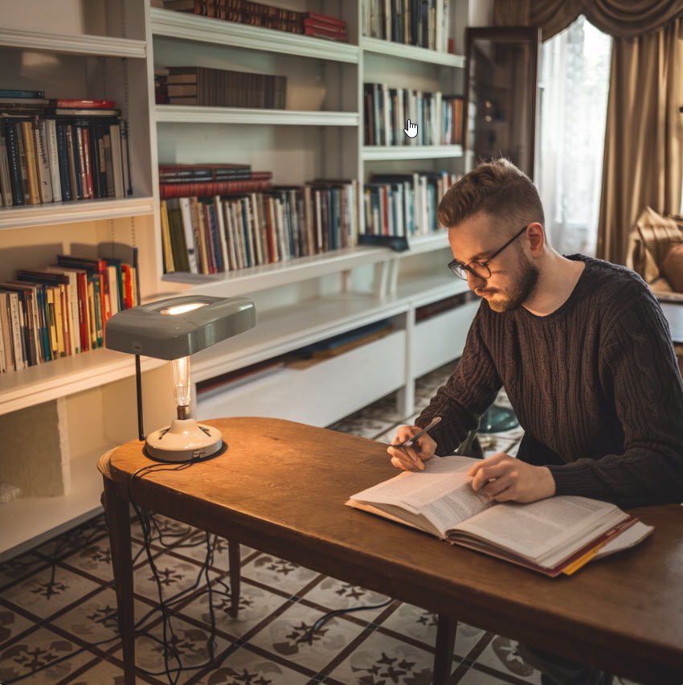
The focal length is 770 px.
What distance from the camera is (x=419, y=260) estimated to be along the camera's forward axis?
15.0 ft

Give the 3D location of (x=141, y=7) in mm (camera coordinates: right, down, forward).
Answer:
(-609, -1021, 2359)

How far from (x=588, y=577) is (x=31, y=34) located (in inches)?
75.2

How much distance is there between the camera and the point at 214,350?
9.13 feet

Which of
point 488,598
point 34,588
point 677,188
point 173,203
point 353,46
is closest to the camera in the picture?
point 488,598

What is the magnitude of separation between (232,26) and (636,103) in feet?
8.73

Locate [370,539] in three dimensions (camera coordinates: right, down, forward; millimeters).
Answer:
(46, 308, 1208)

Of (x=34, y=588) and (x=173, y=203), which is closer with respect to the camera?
(x=34, y=588)

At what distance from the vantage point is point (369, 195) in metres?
3.71

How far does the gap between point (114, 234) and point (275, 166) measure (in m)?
1.00

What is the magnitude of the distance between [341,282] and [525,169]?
1.35m

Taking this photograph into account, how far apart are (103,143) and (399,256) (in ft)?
5.35

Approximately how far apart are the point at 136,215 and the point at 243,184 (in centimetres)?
68

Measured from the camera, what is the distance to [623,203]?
14.9 feet

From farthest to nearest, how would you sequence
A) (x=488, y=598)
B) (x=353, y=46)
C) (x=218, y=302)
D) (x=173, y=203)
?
(x=353, y=46)
(x=173, y=203)
(x=218, y=302)
(x=488, y=598)

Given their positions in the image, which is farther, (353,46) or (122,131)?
(353,46)

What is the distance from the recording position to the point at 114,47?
2264 millimetres

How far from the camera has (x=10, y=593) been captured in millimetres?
2236

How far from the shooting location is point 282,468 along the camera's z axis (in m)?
1.52

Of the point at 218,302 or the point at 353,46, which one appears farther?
the point at 353,46

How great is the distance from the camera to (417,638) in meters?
2.02

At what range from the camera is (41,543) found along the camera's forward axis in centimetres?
241

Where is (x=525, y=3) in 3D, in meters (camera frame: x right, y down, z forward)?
(1.08, -1.99, 4.53)
